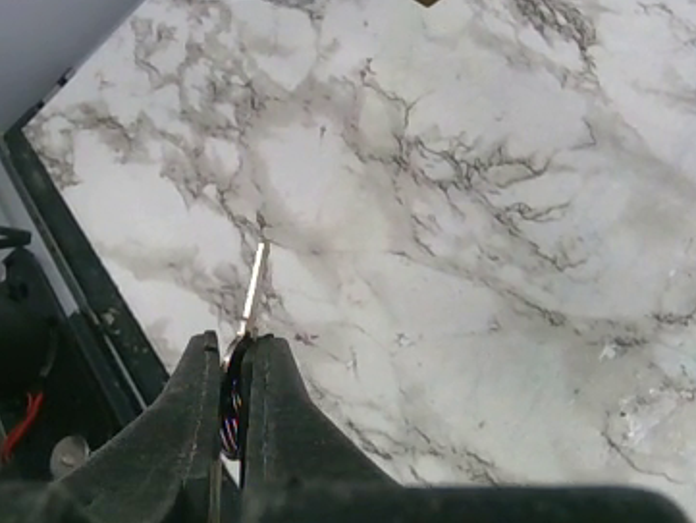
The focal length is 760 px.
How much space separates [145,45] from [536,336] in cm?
40.8

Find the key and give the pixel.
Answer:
[259, 280]

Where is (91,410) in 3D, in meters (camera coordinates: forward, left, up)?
(0.446, 0.156, -0.090)

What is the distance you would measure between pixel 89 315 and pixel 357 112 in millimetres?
221

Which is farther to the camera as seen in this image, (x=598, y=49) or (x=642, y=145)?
(x=598, y=49)

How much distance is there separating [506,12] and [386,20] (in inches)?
3.11

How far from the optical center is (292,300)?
1.393 feet

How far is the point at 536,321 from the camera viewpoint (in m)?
0.359

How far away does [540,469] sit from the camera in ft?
1.079

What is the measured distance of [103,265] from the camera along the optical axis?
510 mm

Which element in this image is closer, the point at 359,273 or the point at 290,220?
the point at 359,273

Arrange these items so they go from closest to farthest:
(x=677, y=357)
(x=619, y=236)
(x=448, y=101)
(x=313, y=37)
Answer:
(x=677, y=357)
(x=619, y=236)
(x=448, y=101)
(x=313, y=37)

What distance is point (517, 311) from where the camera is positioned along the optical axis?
1.197ft

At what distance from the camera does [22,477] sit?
44.9 centimetres

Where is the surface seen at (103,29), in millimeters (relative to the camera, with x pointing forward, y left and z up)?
(680, 227, 214)

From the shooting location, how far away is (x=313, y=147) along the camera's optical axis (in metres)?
0.469

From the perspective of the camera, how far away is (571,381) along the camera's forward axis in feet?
1.115

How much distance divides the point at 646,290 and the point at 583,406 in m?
0.059
